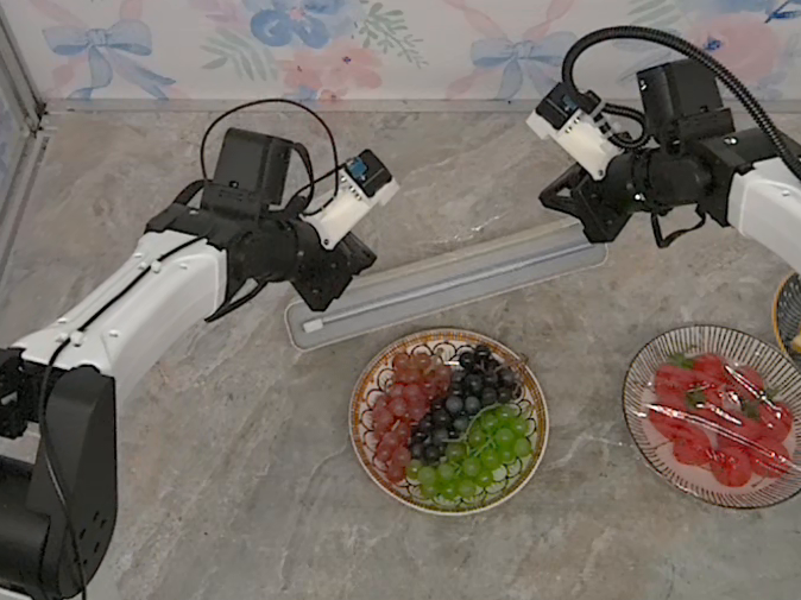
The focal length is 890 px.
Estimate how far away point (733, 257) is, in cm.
108.5
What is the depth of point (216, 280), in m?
0.649
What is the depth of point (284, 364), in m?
0.987
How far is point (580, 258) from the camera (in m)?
0.983
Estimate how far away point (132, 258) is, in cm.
62.2
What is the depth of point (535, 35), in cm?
118.5
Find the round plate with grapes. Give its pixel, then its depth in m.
(442, 412), 0.901 m
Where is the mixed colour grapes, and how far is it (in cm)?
(439, 412), 90.2 cm
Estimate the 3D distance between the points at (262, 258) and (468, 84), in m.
0.605
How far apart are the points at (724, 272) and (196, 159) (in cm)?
68.6
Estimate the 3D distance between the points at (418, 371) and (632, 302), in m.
0.279
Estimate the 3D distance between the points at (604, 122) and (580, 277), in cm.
29.0
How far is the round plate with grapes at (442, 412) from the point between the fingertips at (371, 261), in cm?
16.9
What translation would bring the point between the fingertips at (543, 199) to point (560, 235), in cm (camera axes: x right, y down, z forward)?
2.4, 4.0, 3.7
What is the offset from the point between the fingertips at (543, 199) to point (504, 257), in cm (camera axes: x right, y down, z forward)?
-3.8, 6.3, 3.0
